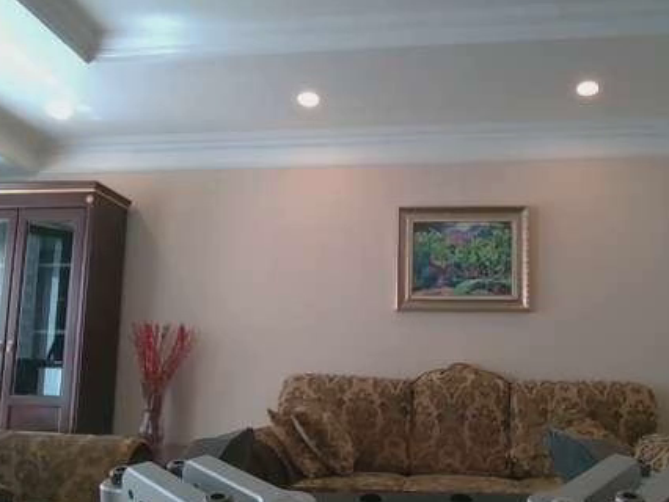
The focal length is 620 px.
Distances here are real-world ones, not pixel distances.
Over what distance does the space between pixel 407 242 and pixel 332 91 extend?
0.988 metres

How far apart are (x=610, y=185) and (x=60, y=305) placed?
11.028 feet

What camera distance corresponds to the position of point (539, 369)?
3482mm

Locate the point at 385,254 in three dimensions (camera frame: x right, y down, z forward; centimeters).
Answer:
(31.9, 2.7, 380.4)

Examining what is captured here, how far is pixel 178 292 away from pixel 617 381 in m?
2.687

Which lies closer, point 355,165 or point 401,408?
point 401,408

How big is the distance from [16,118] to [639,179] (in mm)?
3887

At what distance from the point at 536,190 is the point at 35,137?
130.76 inches

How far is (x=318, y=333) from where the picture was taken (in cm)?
376.9

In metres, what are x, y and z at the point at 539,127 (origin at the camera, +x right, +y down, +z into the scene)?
(1.265, -0.759, 3.780)

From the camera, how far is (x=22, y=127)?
4.193 metres

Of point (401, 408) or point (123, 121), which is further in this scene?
point (123, 121)

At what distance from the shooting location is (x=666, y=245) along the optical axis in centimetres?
350.7

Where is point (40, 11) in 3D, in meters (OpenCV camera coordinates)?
(-1.311, -1.066, 2.900)

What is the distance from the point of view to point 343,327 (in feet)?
12.308

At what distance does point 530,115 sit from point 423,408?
6.134ft

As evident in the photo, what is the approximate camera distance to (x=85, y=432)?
3587mm

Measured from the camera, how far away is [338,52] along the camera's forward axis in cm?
308.6

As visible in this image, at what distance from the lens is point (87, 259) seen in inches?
145.24

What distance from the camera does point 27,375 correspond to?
365.4cm
